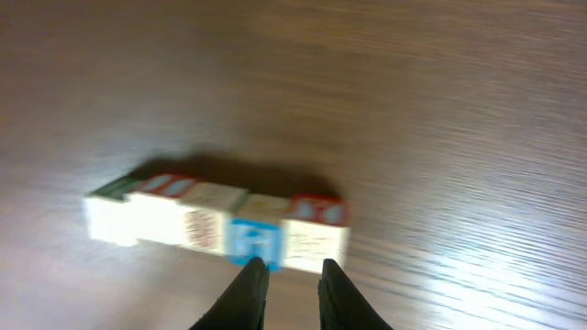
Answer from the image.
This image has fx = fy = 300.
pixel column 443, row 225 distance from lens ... 165 mm.
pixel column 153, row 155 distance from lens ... 189 mm.
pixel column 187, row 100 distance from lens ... 170 mm.
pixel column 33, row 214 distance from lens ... 233 mm.
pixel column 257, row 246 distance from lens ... 158 mm.
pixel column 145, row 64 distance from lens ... 168 mm.
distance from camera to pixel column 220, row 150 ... 177 mm.
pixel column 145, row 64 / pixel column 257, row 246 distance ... 120 mm.
